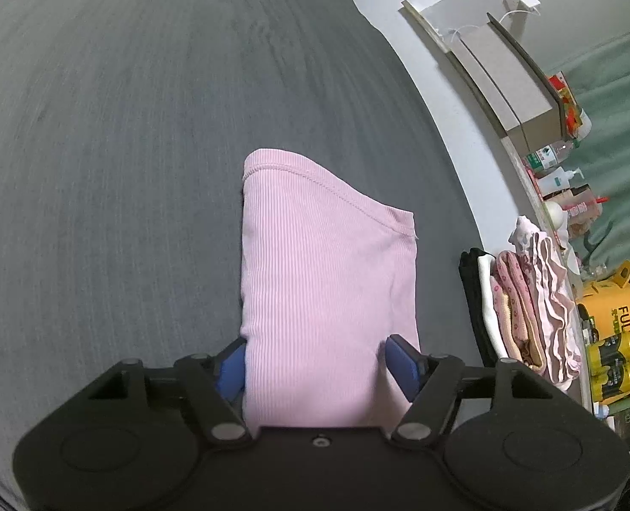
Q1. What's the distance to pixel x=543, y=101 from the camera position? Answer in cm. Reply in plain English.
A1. Pixel x=543, y=101 sits about 43.9 cm away.

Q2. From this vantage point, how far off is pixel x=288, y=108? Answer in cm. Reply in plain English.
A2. 26.7 cm.

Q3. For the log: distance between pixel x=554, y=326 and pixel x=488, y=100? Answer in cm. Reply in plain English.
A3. Approximately 46.7 cm.

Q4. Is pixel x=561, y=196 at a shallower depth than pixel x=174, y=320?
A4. nope

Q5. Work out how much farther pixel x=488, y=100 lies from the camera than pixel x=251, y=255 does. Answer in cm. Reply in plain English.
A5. Close to 36.7 cm.

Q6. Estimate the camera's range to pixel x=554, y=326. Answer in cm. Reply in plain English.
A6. It's roughly 31.8 cm from the lens.

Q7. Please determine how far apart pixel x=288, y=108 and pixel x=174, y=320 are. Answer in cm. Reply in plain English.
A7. About 21.6 cm.

